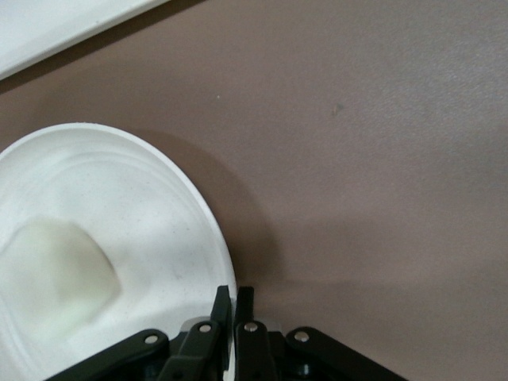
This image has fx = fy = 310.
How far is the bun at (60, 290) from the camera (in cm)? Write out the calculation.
Real size ≈ 7.4 cm
Opposite edges: (16, 232), (86, 324)
Size in pixels = √((86 - 16)² + (324 - 232)²) = 116 px
Distance = focal length · real size / size in pixels = 310 · 7.4 / 116 = 19.8 cm
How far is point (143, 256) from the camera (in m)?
0.183
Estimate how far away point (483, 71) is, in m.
0.127
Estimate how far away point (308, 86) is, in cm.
14.7
